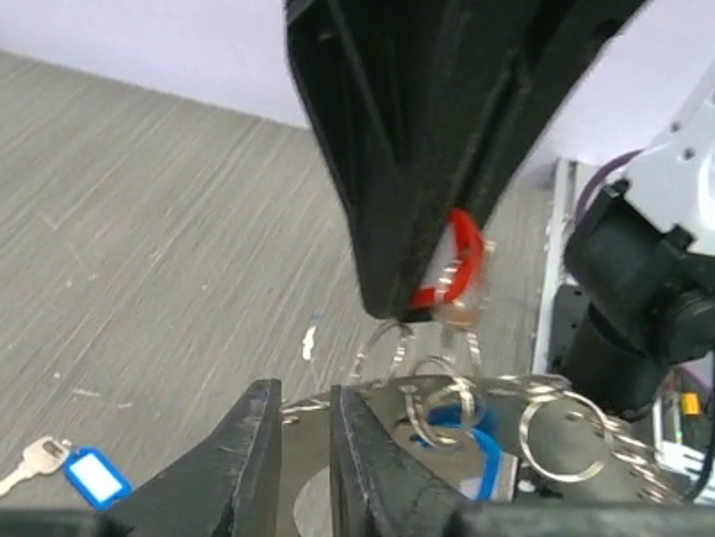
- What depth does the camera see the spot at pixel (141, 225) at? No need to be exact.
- 56 cm
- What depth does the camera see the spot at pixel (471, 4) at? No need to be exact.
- 13 cm
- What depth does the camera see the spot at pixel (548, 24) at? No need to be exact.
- 15 cm
